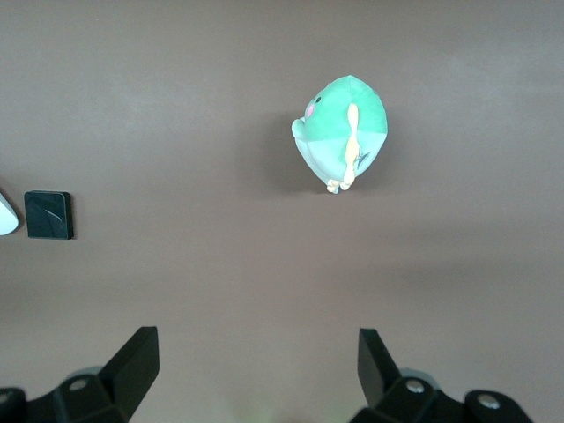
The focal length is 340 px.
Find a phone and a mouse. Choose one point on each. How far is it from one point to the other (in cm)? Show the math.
Phone: at (48, 215), depth ≈ 58.9 cm
Mouse: at (6, 215), depth ≈ 59.0 cm
Difference across the image ≈ 7.5 cm
Depth difference = 59.0 - 58.9 = 0.1 cm
Straight-line distance = √(difference across the image² + depth difference²) = √(7.5² + 0.1²) = 7.5 cm
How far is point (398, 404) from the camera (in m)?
0.10
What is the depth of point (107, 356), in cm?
65.2
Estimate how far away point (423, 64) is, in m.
0.55
